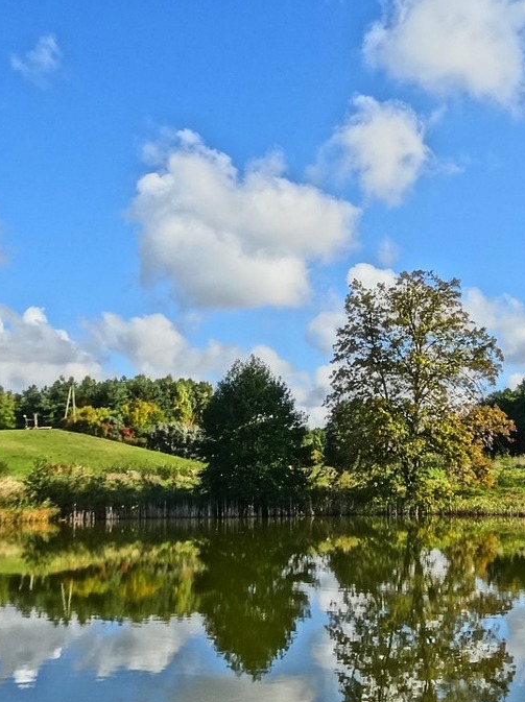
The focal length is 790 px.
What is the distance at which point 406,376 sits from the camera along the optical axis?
38690 mm

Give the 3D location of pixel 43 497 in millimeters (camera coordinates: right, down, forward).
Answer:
(-11560, 7881, 44092)

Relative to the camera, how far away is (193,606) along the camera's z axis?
17064mm

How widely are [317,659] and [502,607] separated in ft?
16.9

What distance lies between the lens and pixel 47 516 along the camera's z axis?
143 feet

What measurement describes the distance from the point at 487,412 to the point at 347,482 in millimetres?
10185

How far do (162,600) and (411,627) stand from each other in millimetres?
6689

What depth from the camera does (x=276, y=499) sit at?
4342 cm

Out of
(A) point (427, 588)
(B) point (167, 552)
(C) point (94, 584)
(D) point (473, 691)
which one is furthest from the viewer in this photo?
(B) point (167, 552)

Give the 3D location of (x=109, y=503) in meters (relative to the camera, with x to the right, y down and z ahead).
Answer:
(-8.23, 8.38, 44.56)

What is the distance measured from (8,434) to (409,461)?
3329 cm

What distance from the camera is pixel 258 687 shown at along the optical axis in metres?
10.3

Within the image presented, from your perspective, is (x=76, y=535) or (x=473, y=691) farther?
(x=76, y=535)

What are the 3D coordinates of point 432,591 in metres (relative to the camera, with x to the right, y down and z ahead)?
(3.76, 5.35, 17.22)

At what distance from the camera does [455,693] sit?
9.33 meters

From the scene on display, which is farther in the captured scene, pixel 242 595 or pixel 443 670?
pixel 242 595

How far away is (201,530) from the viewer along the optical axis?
38.9m

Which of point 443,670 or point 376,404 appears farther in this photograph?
point 376,404

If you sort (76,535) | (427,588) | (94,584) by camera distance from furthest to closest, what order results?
1. (76,535)
2. (94,584)
3. (427,588)

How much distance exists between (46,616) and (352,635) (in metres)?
6.61

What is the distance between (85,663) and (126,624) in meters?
3.21

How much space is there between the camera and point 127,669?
458 inches

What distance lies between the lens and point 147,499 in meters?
44.6
